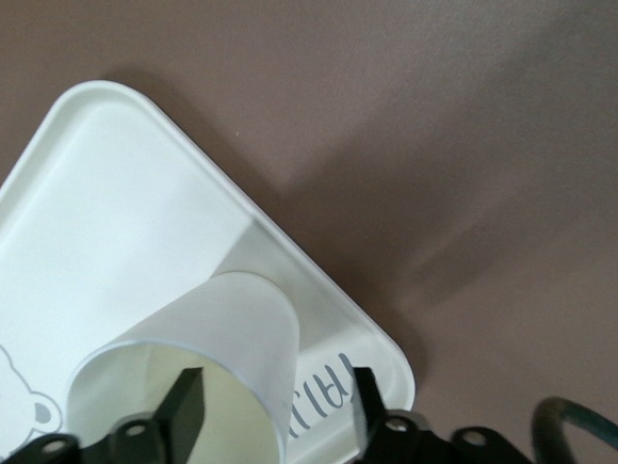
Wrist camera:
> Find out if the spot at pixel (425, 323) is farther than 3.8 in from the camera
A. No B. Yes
B.
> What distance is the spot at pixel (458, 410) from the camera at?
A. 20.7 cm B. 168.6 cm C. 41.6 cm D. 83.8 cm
A.
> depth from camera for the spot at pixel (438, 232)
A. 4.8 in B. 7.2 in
B.
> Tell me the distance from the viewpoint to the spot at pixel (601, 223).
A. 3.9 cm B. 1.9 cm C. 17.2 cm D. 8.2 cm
C.
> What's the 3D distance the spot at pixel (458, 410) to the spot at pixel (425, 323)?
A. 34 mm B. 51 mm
B.
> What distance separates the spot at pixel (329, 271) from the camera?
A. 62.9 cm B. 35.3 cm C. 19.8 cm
C.
